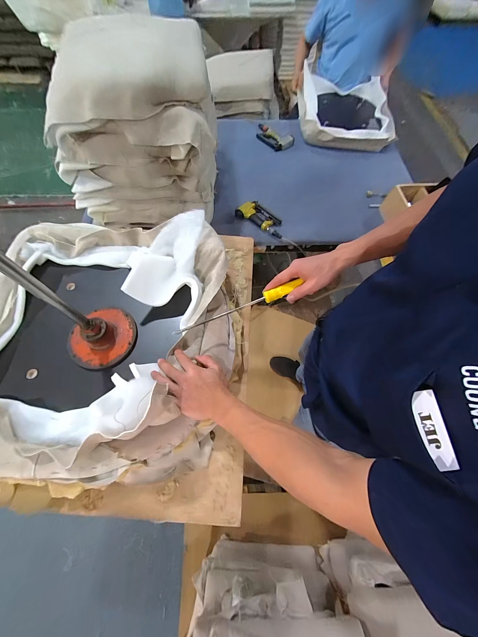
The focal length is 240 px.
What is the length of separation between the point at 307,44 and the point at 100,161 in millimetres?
1631

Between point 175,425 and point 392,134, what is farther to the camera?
point 392,134

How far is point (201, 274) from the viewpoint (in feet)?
1.913

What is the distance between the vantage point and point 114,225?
1.040 meters

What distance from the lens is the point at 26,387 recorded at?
48.8cm

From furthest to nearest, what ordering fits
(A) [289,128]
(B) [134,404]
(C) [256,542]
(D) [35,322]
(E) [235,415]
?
1. (A) [289,128]
2. (C) [256,542]
3. (D) [35,322]
4. (E) [235,415]
5. (B) [134,404]

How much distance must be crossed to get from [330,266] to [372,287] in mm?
112

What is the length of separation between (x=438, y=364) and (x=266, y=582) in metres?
1.085

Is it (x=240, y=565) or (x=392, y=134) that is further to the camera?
(x=392, y=134)

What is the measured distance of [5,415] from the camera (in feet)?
1.452

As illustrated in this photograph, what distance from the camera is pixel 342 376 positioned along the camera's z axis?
13.40 inches

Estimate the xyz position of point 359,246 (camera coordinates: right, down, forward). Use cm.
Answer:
(21.6, -12.9, 42.8)

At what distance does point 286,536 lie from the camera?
111.4 cm

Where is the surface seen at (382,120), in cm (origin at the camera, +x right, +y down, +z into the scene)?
(82.8, -113.8, 137.9)

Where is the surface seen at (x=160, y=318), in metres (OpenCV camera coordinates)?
(-0.186, 0.001, 0.560)

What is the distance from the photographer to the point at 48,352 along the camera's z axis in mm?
522

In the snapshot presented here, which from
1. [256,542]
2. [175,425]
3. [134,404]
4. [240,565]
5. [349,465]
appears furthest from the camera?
[256,542]

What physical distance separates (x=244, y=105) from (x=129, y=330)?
1.937 m

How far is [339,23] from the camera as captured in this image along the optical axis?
130.8 cm

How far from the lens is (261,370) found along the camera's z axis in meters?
1.346

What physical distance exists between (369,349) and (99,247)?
662 mm

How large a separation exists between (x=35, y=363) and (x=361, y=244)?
0.705 metres

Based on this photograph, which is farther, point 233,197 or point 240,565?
point 233,197
